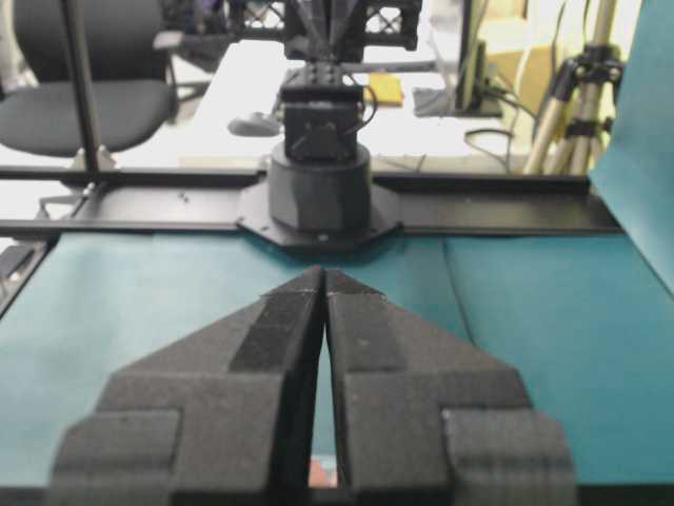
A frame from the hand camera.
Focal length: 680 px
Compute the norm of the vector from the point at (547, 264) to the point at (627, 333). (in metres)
About 0.14m
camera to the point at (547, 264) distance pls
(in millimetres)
About 765mm
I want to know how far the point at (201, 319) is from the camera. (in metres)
About 0.65m
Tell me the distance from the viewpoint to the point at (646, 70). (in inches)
About 30in
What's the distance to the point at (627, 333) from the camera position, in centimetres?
About 65cm
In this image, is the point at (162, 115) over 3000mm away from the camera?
No
